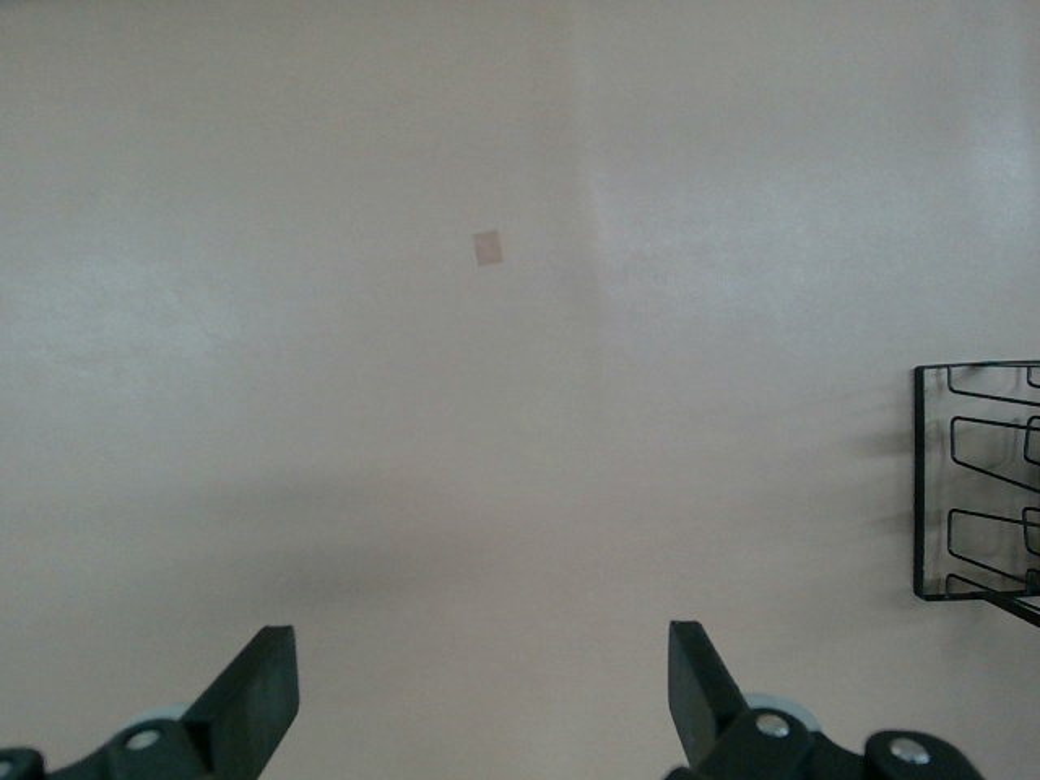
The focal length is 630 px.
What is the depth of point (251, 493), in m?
0.59
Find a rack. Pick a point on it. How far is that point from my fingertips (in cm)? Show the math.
Where the fingertips would meet: at (485, 635), depth: about 16.4 cm
Rack: at (977, 410), depth: about 59.2 cm
Forward = object depth - fingertip depth = 59.2 - 16.4 = 42.8 cm
Right of the fingertips: about 43.9 cm
Down from the fingertips: about -5.0 cm
Distance = sqrt(forward^2 + right^2 + down^2) = sqrt(42.8^2 + 43.9^2 + (-5.0)^2) = 61.5 cm
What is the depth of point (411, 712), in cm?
61.0
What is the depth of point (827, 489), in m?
0.60
